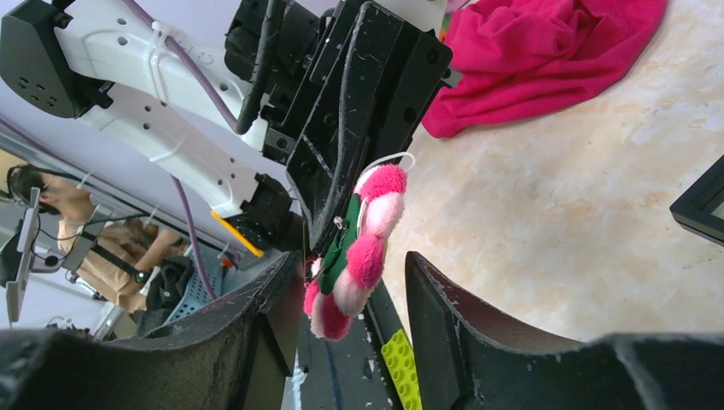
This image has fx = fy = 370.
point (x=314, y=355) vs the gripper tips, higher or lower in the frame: lower
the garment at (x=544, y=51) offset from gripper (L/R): 16.1 centimetres to the right
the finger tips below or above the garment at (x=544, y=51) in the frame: below
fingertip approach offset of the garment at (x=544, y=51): 22.4 centimetres
